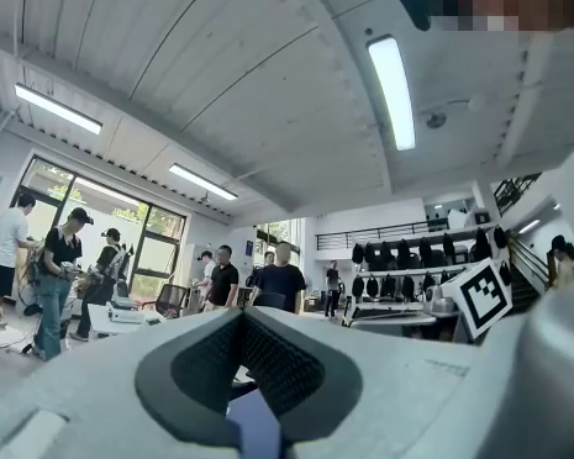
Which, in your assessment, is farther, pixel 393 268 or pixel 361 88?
pixel 393 268

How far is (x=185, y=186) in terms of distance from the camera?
3471 mm

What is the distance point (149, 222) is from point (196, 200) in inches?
48.55

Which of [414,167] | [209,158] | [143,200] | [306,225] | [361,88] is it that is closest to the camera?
[361,88]

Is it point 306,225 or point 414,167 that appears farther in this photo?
point 306,225

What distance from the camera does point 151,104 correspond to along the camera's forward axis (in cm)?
147.7

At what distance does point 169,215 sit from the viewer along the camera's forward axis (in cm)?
391.6

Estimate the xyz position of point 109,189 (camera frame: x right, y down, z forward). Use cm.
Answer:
(-358.1, -79.1, 268.8)

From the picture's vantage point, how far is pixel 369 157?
8.226 ft

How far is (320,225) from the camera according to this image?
7009mm

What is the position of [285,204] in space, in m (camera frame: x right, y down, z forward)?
(-0.019, -0.529, 3.913)

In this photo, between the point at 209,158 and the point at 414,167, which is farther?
the point at 414,167

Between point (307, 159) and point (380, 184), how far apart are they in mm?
1486

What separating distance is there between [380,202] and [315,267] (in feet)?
11.956

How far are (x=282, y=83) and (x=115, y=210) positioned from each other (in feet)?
12.700

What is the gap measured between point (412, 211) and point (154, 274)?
9.019 m

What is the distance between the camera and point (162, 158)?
2465 millimetres

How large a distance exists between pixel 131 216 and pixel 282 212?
11.068 feet

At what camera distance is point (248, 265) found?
5738 millimetres

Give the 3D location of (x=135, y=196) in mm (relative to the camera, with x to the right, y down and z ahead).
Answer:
(-3264, -688, 3175)

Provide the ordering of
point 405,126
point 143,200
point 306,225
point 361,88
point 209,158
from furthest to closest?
point 306,225 > point 143,200 > point 209,158 > point 405,126 > point 361,88

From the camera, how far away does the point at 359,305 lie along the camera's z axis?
250.3 cm

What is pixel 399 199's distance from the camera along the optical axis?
3136 millimetres
